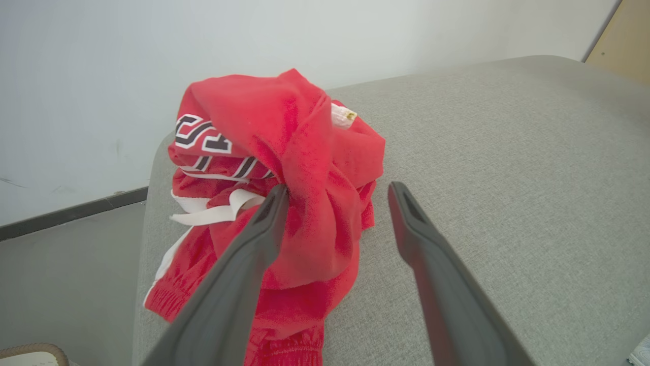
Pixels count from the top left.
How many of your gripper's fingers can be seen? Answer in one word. Two
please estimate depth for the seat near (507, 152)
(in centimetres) 33.0 cm
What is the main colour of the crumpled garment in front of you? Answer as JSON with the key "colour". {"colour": "red"}
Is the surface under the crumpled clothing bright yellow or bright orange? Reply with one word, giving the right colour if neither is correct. Grey
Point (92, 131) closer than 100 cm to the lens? Yes
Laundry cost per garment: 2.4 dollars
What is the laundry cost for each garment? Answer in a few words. 2.4 dollars
